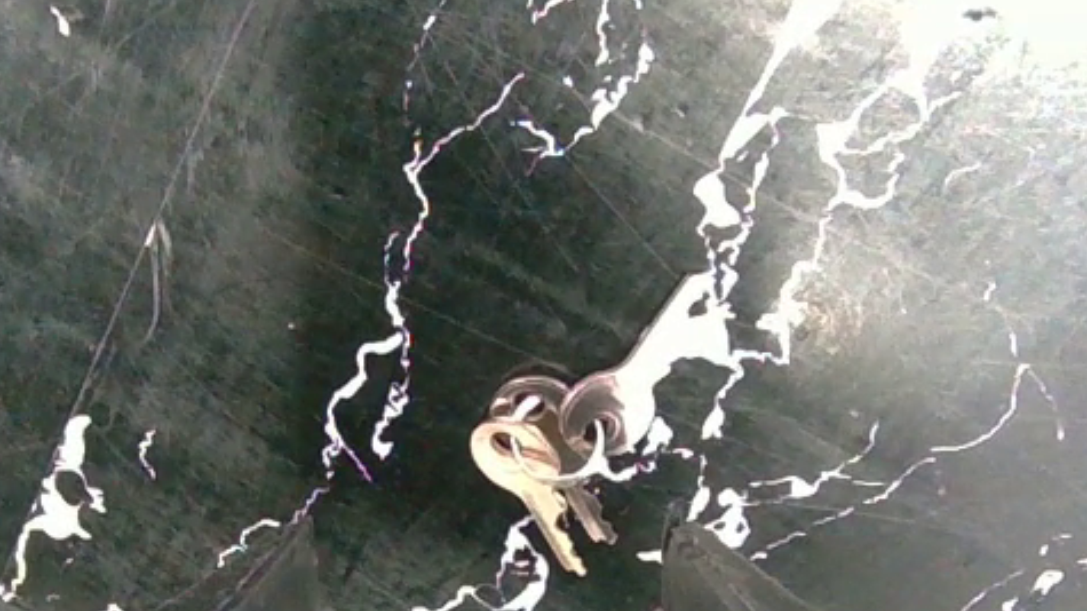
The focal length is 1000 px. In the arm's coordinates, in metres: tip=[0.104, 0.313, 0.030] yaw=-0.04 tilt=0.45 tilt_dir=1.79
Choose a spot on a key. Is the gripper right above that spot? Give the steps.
Key: pixel (607, 413)
Going straight down, the gripper lands at: (496, 495)
Error right in the image ~ 0.017 m
Error up in the image ~ 0.016 m
Image right, in the arm's axes = (cos(yaw), sin(yaw)) = (cos(-0.04), sin(-0.04)) = (0.999, -0.040)
Image up, in the arm's axes = (-sin(yaw), cos(yaw)) = (0.040, 0.999)
Move = error right * image right + error up * image up = 0.017 * (0.999, -0.040) + 0.016 * (0.040, 0.999) = (0.018, 0.015) m
Target = tip + move = (0.104, 0.313) + (0.018, 0.015) = (0.122, 0.328) m
Length of the move = sqrt(0.018**2 + 0.015**2) = 0.023 m
Lined up (within 0.02 m)? 0.023 >= 0.02, so no
